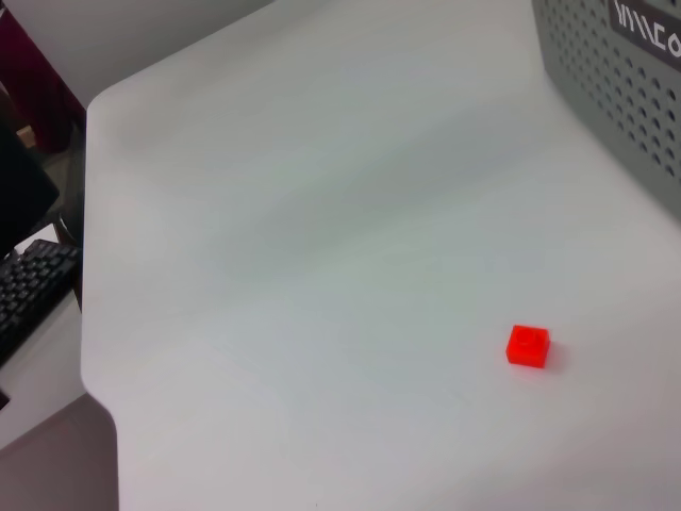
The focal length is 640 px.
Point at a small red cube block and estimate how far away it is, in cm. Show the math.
Location: (528, 343)
Endpoints: (508, 343), (548, 349)
Span in the image = sqrt((548 - 508)^2 + (349 - 343)^2) = 40 px
Physical span: about 1.7 cm
Depth = focal length * physical span / span in the image = 640 * 1.7 / 40 = 27.2 cm
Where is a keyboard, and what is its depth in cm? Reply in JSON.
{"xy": [36, 279], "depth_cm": 80.4}
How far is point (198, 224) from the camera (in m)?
0.46
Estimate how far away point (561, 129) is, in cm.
38.3
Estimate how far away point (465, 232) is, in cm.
35.8
